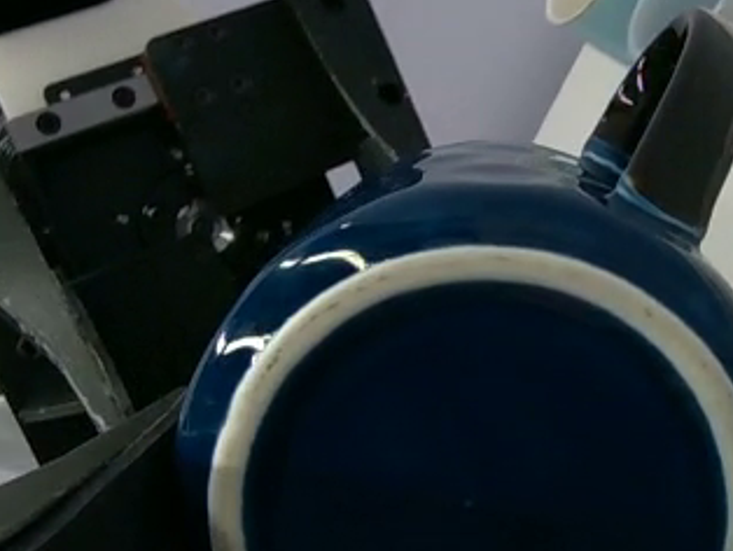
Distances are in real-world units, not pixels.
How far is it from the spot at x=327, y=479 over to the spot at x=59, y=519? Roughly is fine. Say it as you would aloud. Three centimetres.
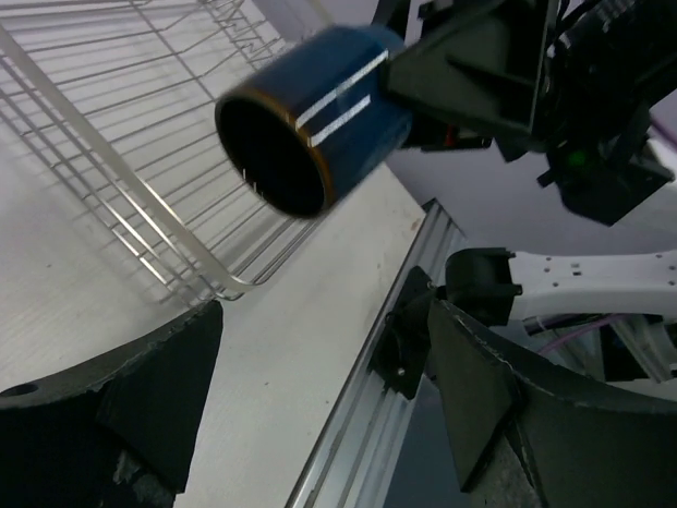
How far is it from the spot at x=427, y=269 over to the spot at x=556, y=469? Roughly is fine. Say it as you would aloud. Sixty centimetres.
